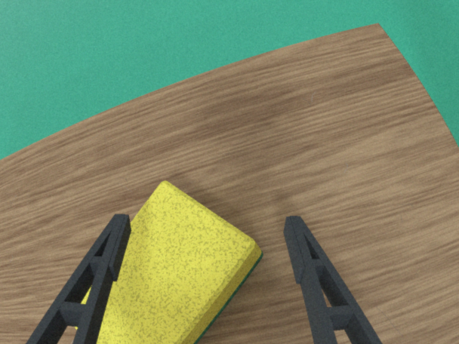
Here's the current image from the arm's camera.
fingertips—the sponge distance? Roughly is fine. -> Around 4 cm
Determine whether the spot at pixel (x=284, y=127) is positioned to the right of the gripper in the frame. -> Yes
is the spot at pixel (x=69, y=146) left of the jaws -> Yes
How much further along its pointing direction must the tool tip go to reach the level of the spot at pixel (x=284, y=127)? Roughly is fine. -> Around 8 cm
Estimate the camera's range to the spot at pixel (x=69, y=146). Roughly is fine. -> Around 26 cm
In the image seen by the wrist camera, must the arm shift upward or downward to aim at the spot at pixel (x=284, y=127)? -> Up
